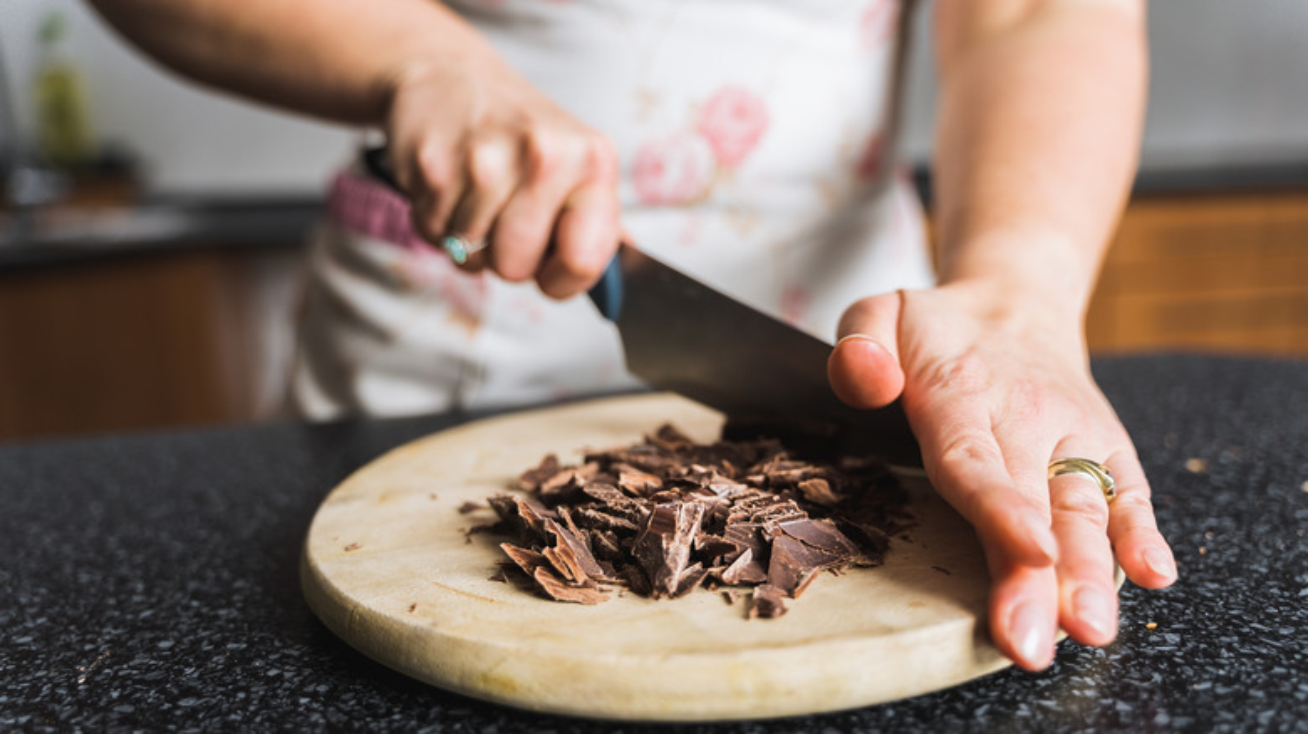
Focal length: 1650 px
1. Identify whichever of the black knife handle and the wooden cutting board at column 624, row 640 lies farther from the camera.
The black knife handle sits farther back.
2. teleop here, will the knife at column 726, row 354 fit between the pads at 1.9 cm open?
No
